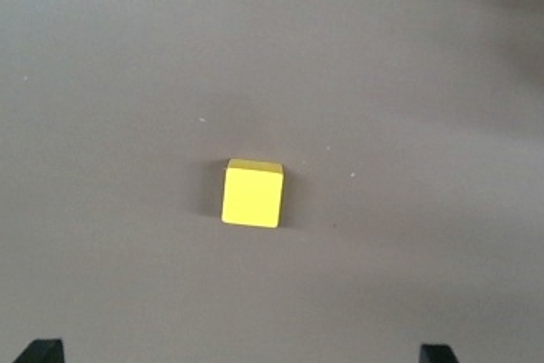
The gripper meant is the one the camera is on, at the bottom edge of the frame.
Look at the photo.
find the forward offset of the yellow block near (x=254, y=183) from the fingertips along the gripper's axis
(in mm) 363
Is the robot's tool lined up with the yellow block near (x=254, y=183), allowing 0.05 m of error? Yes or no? yes
